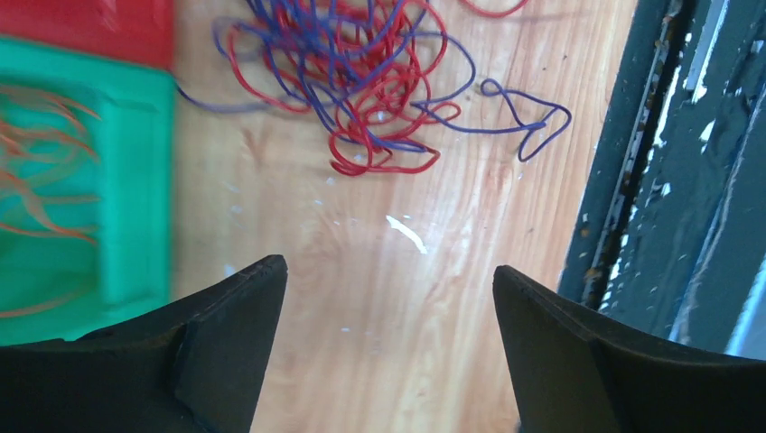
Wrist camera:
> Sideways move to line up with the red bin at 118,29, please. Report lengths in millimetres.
For the red bin at 118,29: 104 mm left.
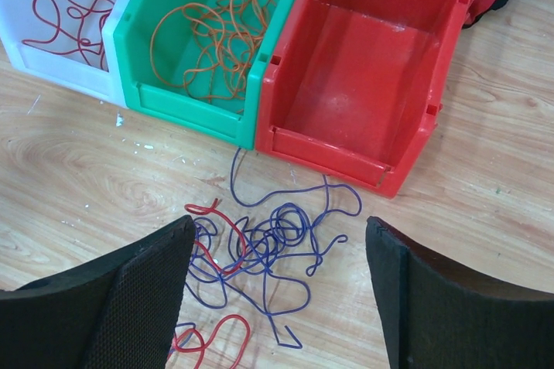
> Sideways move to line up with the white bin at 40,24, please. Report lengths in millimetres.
For the white bin at 40,24: 225 mm left.
